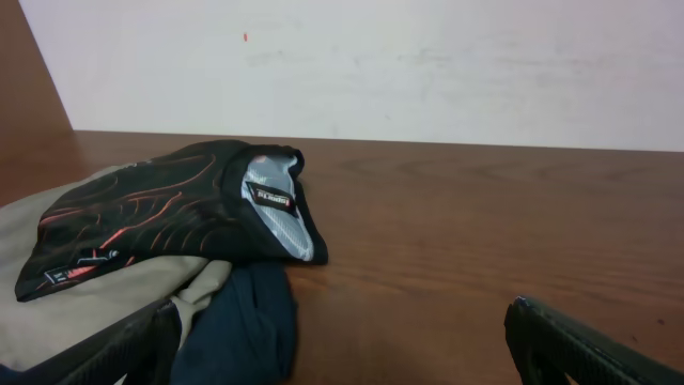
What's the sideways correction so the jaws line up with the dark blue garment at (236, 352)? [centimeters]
7.0 to the left

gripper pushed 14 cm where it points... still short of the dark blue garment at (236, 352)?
No.

